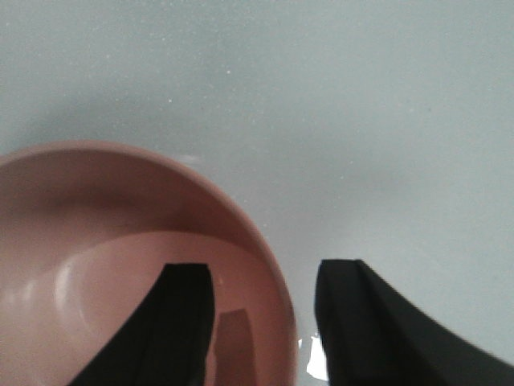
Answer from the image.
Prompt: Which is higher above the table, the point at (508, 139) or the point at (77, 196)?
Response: The one that's higher is the point at (77, 196).

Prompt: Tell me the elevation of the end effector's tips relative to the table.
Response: The tool tip's height over the table is 6.2 cm.

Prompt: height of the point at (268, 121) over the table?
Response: Relative to the table, the height of the point at (268, 121) is 0.0 cm.

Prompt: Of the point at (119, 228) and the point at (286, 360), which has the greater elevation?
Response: The one that's higher is the point at (286, 360).

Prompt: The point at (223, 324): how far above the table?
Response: The point at (223, 324) is 2.7 cm above the table.

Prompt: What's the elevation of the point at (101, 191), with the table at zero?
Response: The point at (101, 191) is 3.5 cm above the table.

